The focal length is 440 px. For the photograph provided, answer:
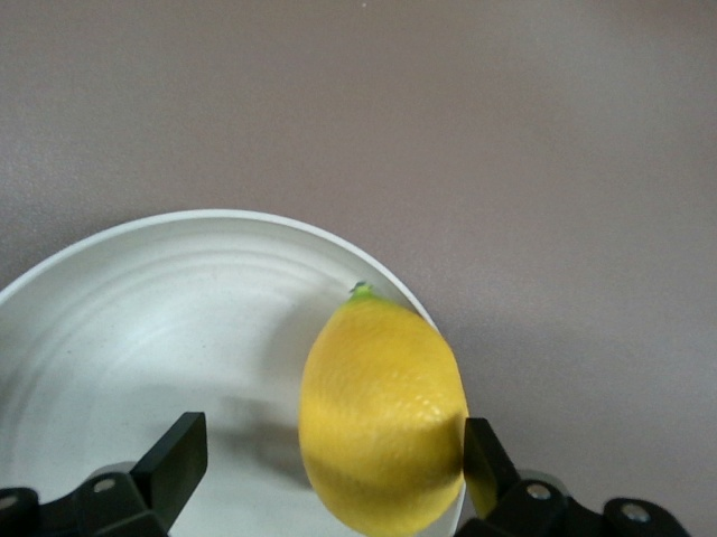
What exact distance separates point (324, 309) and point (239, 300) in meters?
0.03

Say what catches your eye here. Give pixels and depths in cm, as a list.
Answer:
- plate [133, 335]: 16.1 cm
- lemon [381, 415]: 13.3 cm

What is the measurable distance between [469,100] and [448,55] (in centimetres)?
2.4

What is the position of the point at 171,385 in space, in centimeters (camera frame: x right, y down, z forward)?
(-7.3, 4.3, 16.5)

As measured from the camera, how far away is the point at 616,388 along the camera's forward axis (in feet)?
0.78

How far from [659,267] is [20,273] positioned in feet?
1.02

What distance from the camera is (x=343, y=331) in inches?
6.10

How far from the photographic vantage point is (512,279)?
0.22m

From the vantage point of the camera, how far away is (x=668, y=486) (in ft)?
0.81

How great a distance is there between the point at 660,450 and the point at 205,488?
245 mm

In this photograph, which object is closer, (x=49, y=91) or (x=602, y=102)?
(x=49, y=91)

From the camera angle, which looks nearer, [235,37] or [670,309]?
[235,37]

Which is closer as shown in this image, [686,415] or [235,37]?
[235,37]

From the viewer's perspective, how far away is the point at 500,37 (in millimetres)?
220

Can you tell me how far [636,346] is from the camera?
242mm

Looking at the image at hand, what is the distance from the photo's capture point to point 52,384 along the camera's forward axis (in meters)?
0.15

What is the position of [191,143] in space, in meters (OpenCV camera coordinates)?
(-0.070, -0.053, 0.177)

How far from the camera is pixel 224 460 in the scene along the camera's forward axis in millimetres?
170
